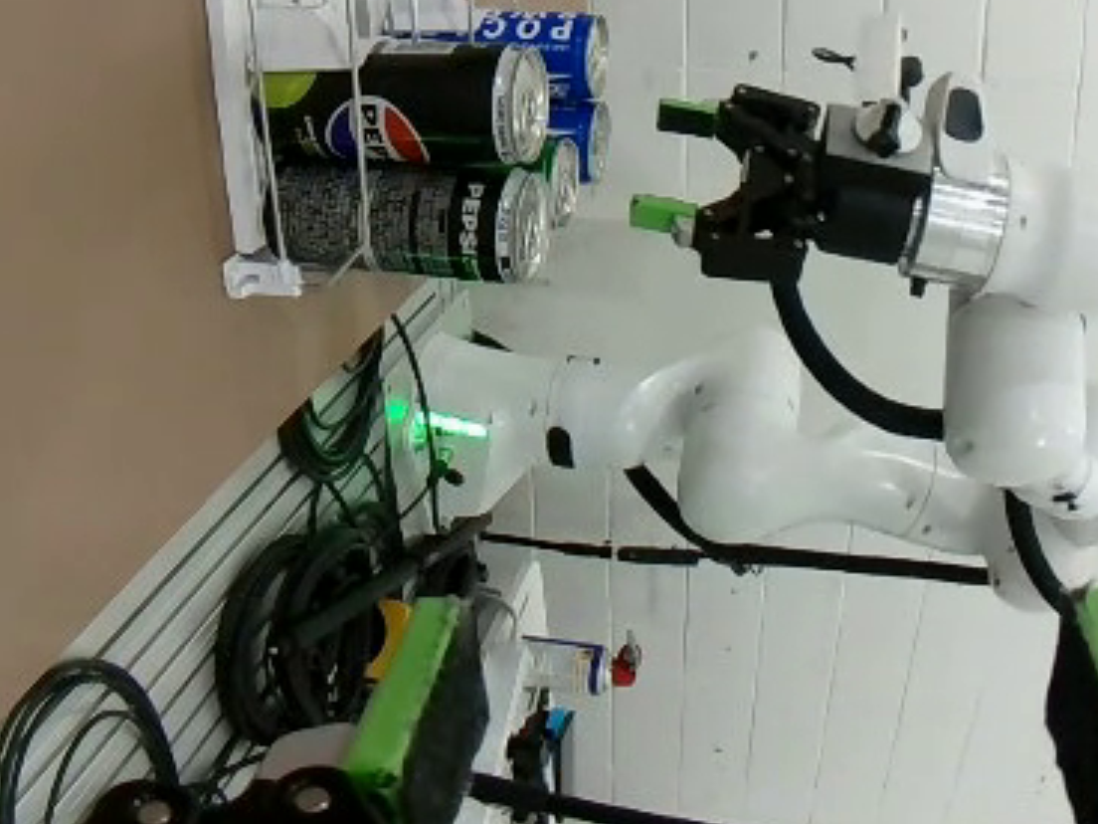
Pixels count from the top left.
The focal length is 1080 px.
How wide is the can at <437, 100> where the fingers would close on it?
5.5 centimeters.

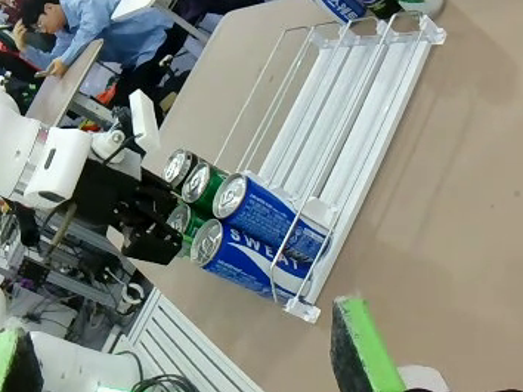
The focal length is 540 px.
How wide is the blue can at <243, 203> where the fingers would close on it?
4.6 centimeters.

